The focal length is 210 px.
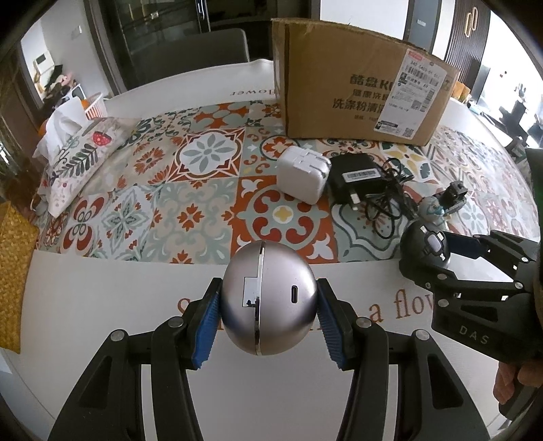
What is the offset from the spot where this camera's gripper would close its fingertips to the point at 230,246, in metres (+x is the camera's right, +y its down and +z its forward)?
(-0.034, -0.020, 0.053)

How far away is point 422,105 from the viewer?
7.02 inches

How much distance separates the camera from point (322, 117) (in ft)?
0.696

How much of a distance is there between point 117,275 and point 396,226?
292 mm

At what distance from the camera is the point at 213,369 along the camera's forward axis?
134 mm

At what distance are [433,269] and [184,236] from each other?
0.215m

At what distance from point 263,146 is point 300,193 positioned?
98mm

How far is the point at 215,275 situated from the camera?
0.171 metres

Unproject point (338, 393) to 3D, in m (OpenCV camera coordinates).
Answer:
(0.054, 0.127, 0.119)

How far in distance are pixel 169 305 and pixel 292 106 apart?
23.7cm

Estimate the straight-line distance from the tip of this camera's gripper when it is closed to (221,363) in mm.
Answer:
79

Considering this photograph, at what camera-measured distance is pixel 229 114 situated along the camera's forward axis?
0.963ft

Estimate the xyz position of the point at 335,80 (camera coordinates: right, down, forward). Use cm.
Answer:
(6.9, -15.6, 16.8)

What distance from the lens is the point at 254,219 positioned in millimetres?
196

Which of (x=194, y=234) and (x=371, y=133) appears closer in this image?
(x=194, y=234)

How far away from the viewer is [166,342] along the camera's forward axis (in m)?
0.063

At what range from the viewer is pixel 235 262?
107 millimetres

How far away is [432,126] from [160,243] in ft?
1.263

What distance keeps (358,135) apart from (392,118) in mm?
55

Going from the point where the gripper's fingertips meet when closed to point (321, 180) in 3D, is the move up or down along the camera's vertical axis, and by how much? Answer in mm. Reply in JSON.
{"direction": "up", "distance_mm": 77}

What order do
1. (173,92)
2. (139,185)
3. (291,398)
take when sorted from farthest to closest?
(173,92), (139,185), (291,398)

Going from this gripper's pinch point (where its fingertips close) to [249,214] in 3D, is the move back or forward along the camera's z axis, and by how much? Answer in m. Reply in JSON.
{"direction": "forward", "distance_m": 0.069}

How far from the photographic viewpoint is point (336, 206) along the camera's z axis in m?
0.200

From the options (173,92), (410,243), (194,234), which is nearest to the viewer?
(410,243)

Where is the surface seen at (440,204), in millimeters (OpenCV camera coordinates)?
(189, -29, 171)

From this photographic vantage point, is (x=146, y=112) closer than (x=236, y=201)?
No

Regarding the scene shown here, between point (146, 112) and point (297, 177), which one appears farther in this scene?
point (146, 112)
